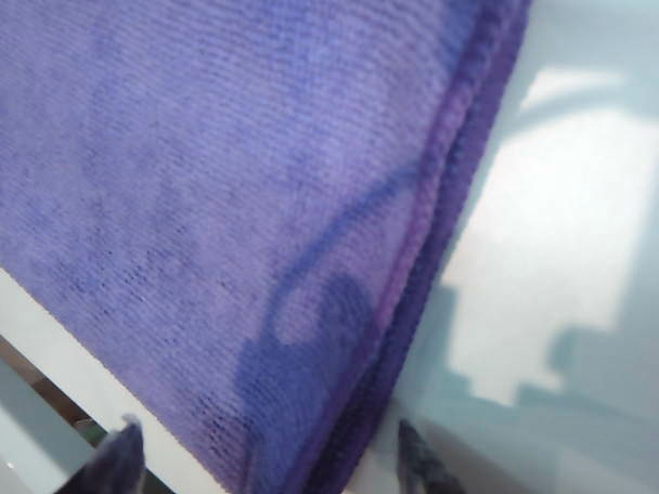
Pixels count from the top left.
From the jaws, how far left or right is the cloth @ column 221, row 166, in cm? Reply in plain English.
Roughly 1.5 cm left.
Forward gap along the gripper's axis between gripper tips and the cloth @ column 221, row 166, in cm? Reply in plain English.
It's 4.3 cm.
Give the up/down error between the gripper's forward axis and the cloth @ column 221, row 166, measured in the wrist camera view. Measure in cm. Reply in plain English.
A correction of 3.5 cm up.
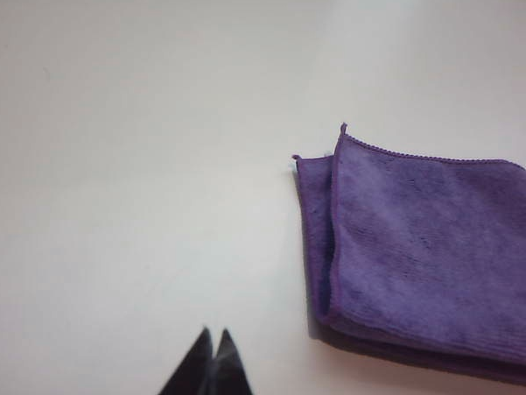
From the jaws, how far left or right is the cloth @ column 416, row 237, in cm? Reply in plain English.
Roughly 10.3 cm right.
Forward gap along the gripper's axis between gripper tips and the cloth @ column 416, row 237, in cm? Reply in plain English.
It's 12.6 cm.
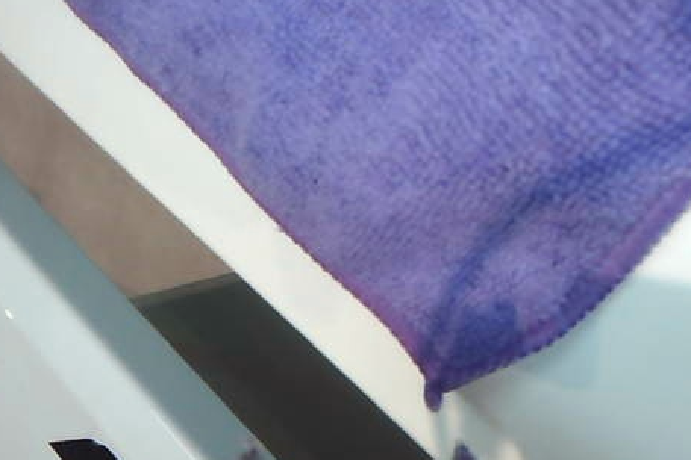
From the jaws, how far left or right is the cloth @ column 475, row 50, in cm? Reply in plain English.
Roughly 1.7 cm right.
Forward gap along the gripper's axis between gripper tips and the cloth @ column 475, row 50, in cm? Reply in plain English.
It's 5.6 cm.
